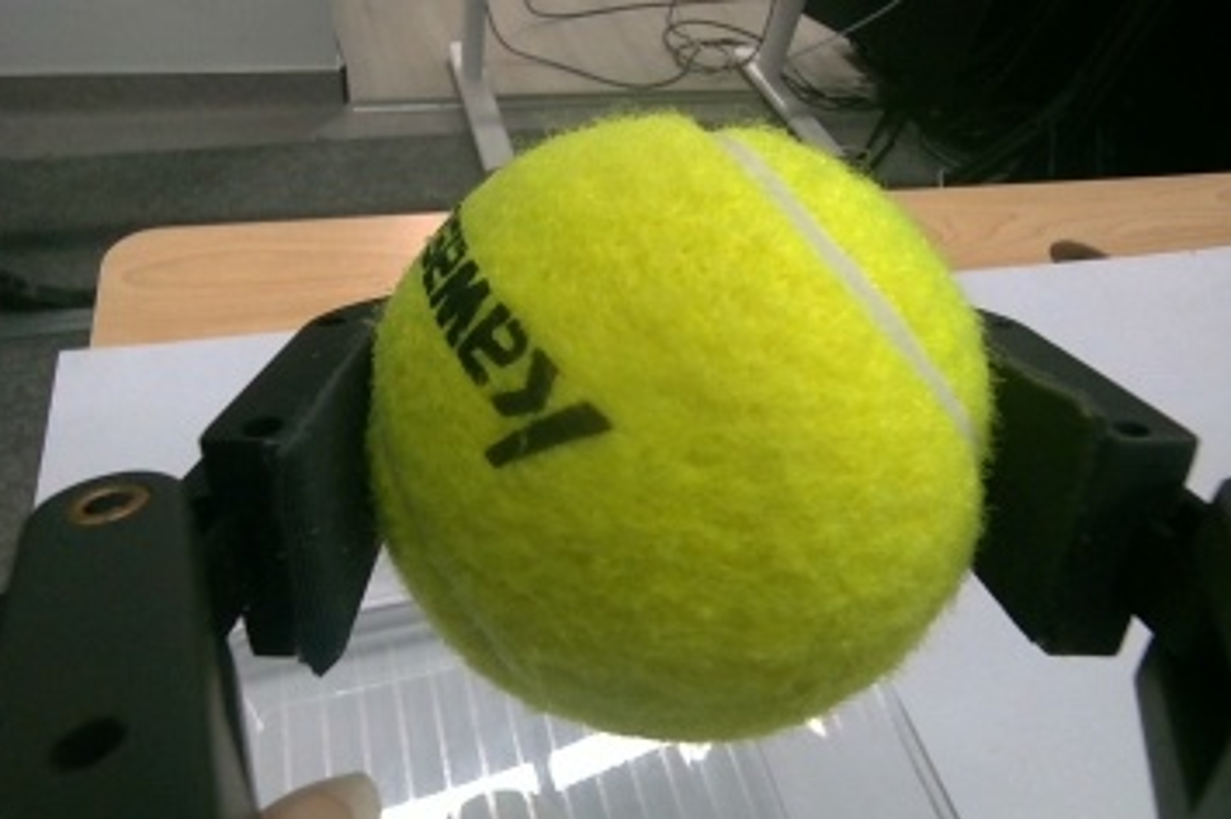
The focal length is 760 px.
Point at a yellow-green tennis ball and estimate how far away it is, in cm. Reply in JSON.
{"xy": [681, 425], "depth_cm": 5.1}
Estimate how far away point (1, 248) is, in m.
1.209
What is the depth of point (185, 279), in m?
0.344
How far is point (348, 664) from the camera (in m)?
0.224
